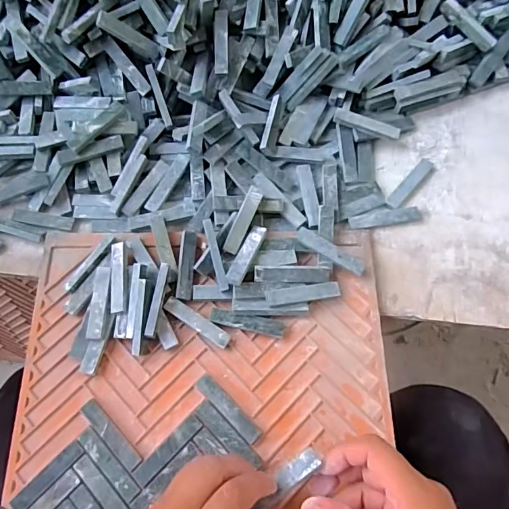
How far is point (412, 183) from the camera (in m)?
0.406
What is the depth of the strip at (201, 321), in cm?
37.8
